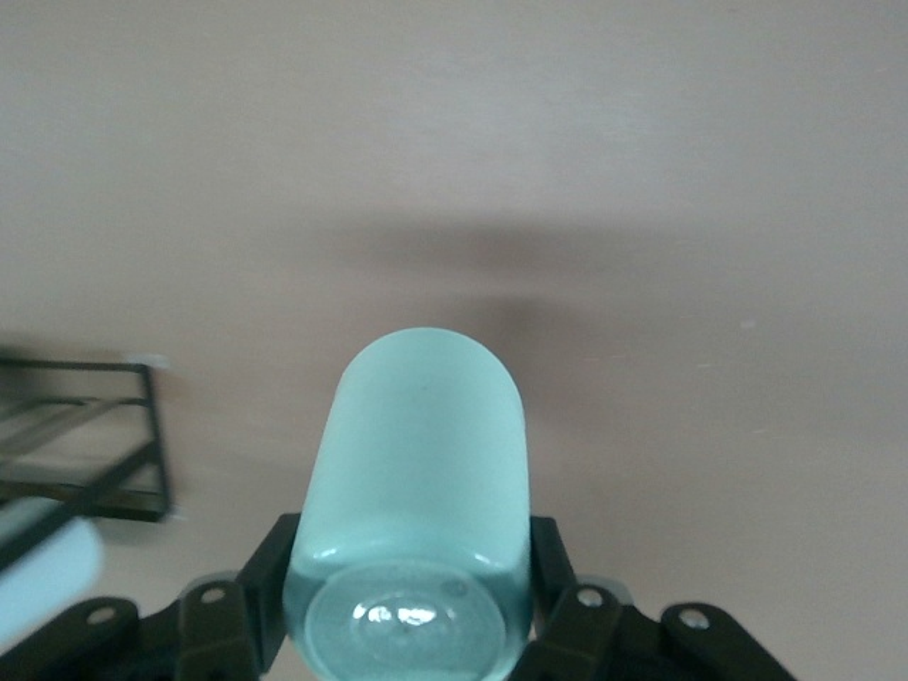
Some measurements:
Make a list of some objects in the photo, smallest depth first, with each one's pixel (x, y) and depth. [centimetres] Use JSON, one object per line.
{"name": "light blue object", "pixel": [410, 559], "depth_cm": 11.2}
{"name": "light blue object", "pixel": [43, 582], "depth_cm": 33.0}
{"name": "black wire rack", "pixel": [47, 407], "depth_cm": 42.8}

